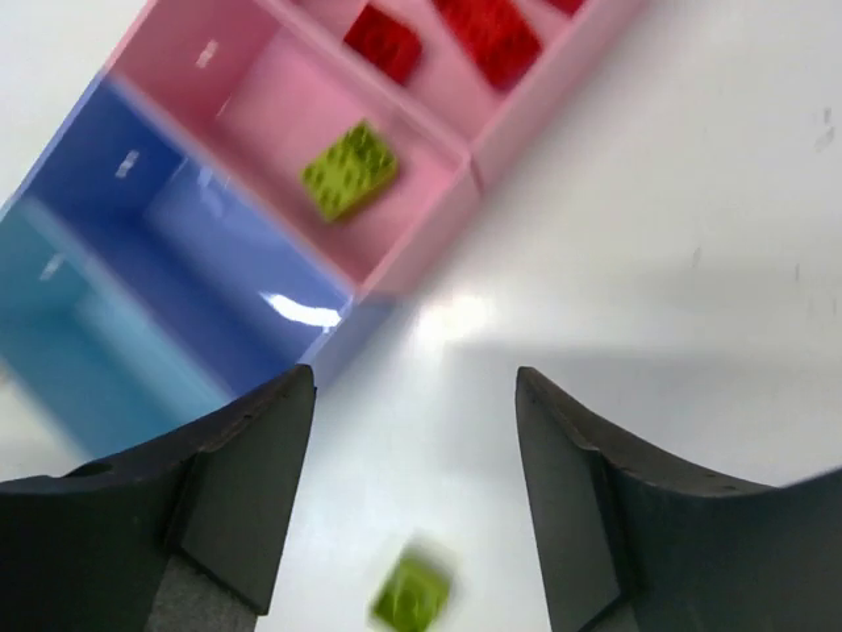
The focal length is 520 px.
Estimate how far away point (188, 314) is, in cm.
27.3
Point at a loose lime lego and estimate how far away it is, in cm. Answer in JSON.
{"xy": [411, 595], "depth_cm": 26.4}
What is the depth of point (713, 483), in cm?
6.8
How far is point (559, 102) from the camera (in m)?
0.255
